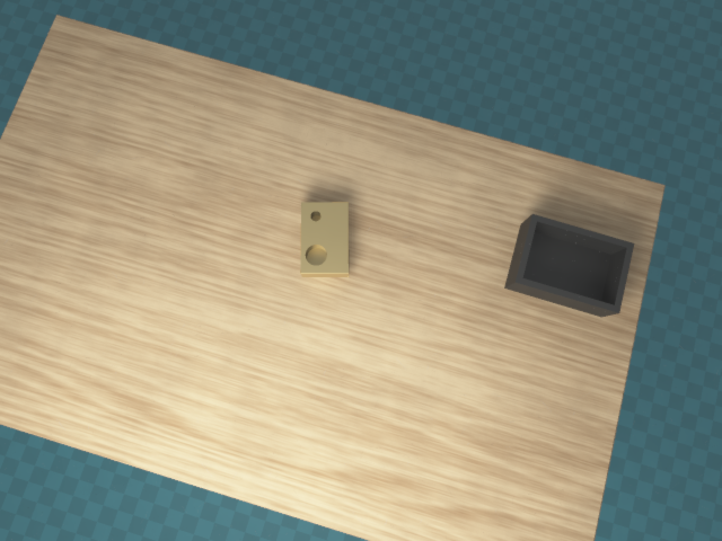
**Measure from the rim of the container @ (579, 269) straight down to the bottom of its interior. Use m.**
0.037

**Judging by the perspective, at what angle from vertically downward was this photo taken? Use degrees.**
11

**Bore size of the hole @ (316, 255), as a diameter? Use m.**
0.025

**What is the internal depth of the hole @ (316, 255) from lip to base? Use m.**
0.018

